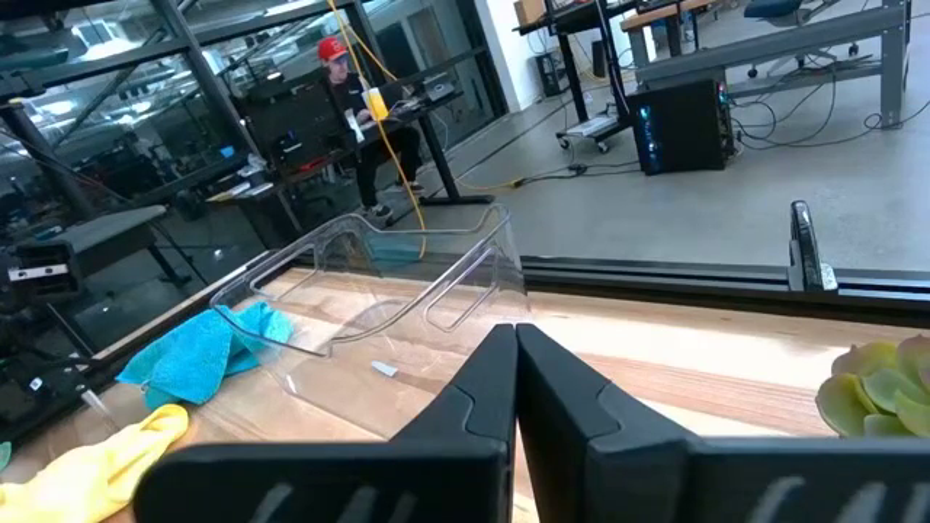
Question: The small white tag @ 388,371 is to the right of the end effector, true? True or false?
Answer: false

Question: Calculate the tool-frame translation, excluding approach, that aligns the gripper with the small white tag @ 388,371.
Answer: left: 85mm / down: 176mm

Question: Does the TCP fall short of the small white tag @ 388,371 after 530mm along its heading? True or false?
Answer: false

